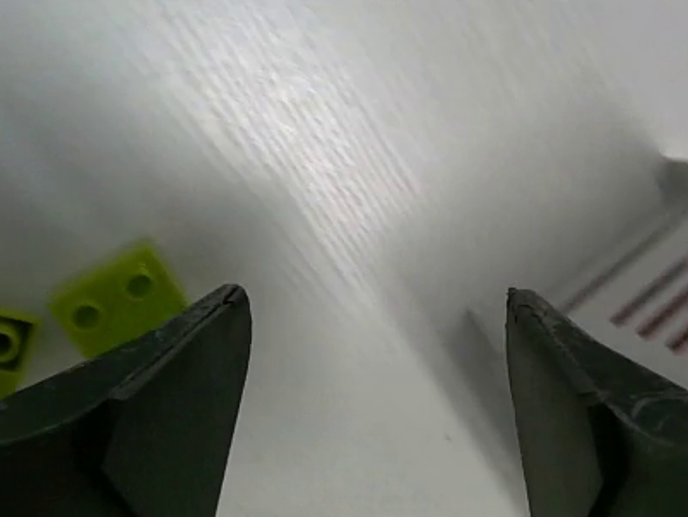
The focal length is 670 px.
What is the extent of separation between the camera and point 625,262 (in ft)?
0.822

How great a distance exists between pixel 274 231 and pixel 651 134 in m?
0.158

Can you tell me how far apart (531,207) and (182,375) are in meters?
0.179

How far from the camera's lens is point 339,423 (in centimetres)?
24.9

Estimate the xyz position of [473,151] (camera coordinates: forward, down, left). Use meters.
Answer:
(0.241, -0.039, -0.047)

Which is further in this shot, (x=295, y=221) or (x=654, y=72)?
(x=654, y=72)

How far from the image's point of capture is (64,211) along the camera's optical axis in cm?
20.5

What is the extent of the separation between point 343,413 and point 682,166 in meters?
0.167

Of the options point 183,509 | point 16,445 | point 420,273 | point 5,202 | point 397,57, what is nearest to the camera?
point 16,445

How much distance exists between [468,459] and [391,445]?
3.6cm

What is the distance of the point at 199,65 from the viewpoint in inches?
8.15

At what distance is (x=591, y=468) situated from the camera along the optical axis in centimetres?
8.1

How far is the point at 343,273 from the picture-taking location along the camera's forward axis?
0.236m

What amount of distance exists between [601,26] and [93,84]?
181mm

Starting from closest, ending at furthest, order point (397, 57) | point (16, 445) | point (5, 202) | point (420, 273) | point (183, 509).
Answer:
point (16, 445) < point (183, 509) < point (5, 202) < point (397, 57) < point (420, 273)

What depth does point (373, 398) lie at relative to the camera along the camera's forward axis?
25.1 cm

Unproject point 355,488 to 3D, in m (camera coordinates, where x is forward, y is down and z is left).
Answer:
(0.256, 0.086, -0.005)

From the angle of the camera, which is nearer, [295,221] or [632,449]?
[632,449]

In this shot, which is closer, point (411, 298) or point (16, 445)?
point (16, 445)

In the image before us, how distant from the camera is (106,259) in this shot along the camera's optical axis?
8.34 inches

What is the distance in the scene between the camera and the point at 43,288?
8.20 inches

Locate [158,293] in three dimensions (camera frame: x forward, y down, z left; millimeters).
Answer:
(204, 10, 54)

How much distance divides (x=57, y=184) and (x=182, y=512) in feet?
0.414
